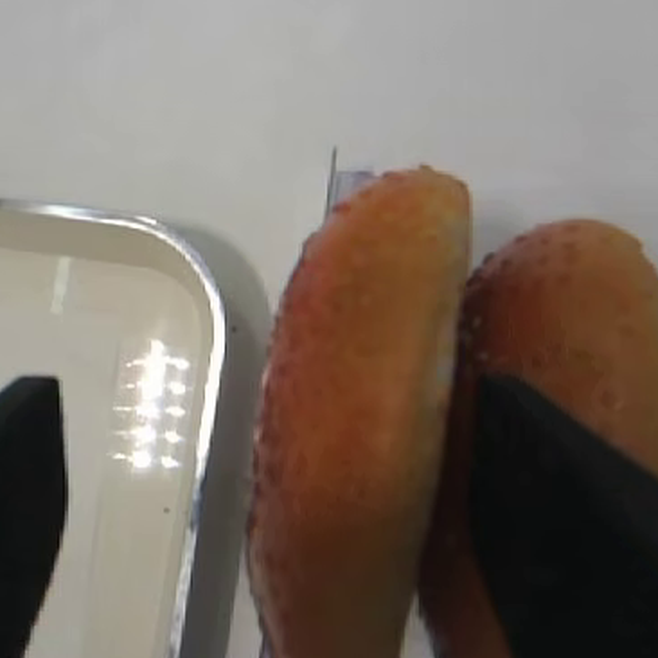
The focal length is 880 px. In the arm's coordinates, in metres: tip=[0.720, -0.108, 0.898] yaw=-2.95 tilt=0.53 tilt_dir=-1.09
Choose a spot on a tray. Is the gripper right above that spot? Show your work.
Tray: at (9, 407)
Going straight down, the gripper lands at: (270, 430)
Gap right in the image ≈ -0.028 m
Gap up in the image ≈ 0.004 m
Image right, in the arm's axes = (cos(yaw), sin(yaw)) = (cos(-2.95), sin(-2.95)) = (-0.982, -0.190)
Image up, in the arm's axes = (-sin(yaw), cos(yaw)) = (0.190, -0.982)
Move = gap right × image right + gap up × image up = -0.028 × (-0.982, -0.190) + 0.004 × (0.190, -0.982) = (0.028, 0.001) m
Target = tip + move = (0.720, -0.108) + (0.028, 0.001) = (0.748, -0.107) m
Length of the move = √(0.028² + 0.001²) = 0.028 m
Lined up (within 0.02 m)? 0.028 ≥ 0.02, so no
